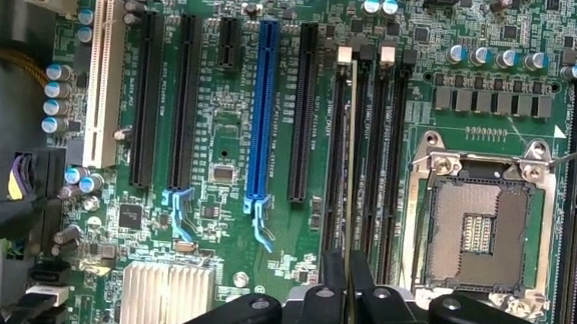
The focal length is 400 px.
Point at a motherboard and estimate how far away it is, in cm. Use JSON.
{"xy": [272, 105], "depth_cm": 20.3}
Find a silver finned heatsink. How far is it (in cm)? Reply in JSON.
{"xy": [164, 296], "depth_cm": 20.1}
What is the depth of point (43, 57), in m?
0.205
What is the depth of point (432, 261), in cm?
20.4
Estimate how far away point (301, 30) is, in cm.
19.8
